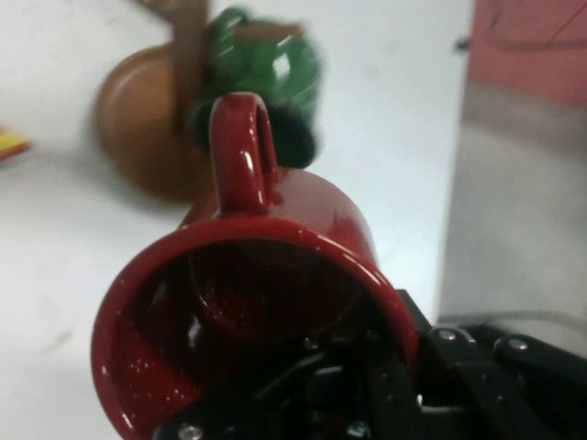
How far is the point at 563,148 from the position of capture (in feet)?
4.275

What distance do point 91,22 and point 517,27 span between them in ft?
3.046

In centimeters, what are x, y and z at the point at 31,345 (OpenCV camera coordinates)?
(-18.3, 8.8, 39.1)

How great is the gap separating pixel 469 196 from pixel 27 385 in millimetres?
1010

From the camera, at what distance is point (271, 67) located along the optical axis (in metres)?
0.344

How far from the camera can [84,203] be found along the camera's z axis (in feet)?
1.416

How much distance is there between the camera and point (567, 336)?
1141mm

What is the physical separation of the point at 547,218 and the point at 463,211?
0.194 m

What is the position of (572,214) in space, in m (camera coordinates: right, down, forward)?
(0.618, -0.010, 1.244)

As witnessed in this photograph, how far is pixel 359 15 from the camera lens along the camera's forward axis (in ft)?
1.802

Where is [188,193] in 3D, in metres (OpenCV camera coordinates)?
(-0.085, -0.020, 0.444)

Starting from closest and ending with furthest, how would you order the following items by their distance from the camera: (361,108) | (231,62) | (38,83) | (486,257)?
(231,62) < (38,83) < (361,108) < (486,257)

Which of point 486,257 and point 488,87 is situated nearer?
point 486,257

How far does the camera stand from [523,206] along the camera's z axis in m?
1.224

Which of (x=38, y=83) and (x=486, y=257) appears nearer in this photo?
(x=38, y=83)

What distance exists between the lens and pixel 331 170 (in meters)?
0.485

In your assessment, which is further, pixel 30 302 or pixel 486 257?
pixel 486 257

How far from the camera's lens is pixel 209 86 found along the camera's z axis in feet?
1.202

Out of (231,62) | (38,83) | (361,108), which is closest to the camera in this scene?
(231,62)

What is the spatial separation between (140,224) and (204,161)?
0.236ft

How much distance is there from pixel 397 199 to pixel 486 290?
73.4cm

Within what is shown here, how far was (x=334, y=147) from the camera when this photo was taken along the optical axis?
49.3cm

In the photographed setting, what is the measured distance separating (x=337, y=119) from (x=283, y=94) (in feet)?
0.544
